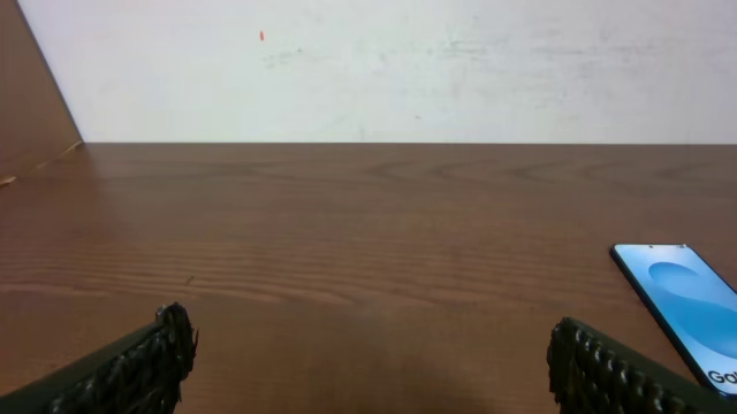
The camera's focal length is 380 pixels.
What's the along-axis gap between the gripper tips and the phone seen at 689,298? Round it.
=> Roughly 0.17 m.
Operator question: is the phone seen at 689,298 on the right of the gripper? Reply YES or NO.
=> YES.
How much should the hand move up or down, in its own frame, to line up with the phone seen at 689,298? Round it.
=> 0.13 m down.
